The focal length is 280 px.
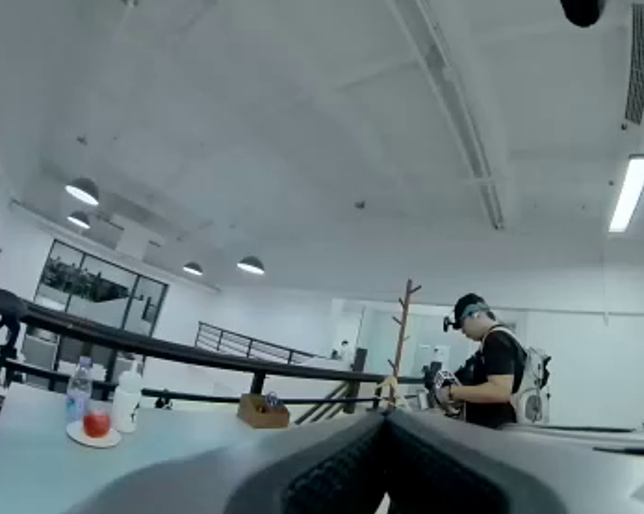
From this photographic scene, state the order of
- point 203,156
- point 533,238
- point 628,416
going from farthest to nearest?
point 203,156 > point 533,238 > point 628,416

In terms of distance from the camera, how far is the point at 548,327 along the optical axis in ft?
9.558

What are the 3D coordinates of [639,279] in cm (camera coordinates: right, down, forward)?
(409.6, 23.1, 223.3)

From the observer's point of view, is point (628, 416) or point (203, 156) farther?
point (203, 156)

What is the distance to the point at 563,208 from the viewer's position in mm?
2968

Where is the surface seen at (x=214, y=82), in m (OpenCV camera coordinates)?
(-1.345, -2.066, 3.096)

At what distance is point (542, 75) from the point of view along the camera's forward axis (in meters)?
1.680

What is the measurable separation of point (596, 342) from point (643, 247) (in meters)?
1.538

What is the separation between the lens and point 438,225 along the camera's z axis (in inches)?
175.29

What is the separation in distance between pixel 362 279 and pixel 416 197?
1775 millimetres

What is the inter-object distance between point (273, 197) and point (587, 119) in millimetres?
4802

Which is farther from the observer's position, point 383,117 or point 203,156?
point 203,156

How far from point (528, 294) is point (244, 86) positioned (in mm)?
4534

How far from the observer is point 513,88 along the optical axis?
1.931 m

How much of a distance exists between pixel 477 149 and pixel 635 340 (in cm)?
320.8

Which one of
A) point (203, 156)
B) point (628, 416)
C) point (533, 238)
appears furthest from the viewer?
point (203, 156)

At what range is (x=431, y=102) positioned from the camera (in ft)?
8.251

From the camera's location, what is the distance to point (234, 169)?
4677mm

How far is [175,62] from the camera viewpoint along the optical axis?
2.834 meters

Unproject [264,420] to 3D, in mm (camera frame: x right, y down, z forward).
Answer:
(-284, 732, 1174)

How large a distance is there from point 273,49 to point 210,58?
792 mm

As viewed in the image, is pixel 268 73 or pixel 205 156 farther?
pixel 205 156

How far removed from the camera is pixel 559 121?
6.443ft
